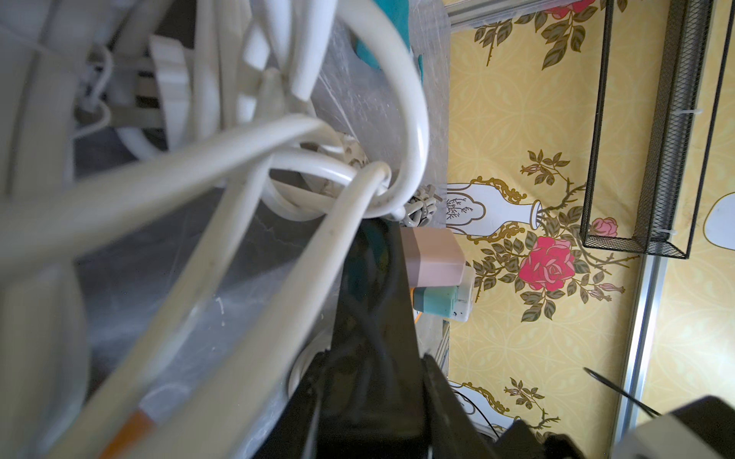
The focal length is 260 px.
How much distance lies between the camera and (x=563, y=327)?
0.619 m

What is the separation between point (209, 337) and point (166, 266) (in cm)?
4.0

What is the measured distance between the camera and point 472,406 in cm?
76.2

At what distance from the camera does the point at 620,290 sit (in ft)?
1.828

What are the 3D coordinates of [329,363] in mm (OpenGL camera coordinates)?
(-13, -43, -84)

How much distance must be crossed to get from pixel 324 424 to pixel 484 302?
2.374 feet

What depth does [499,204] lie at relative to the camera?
637mm

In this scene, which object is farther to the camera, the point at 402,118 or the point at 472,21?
the point at 472,21

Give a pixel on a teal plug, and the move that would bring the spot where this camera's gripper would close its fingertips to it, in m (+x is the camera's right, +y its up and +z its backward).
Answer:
(436, 303), offset (0.078, -0.039, -0.208)

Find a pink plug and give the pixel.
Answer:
(433, 258)

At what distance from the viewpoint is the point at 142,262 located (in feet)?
0.324

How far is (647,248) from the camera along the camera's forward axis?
49.5cm

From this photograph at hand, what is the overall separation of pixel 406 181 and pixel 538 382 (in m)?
0.826

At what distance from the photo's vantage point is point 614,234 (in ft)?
1.783

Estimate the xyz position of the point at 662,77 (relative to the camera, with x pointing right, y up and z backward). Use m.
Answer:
(0.511, 0.237, -0.447)

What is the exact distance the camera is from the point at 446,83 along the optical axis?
0.555 meters

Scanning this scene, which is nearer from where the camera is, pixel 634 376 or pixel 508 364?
pixel 634 376

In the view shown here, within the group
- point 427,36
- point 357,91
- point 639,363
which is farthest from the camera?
point 639,363

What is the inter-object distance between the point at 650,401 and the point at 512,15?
0.850m
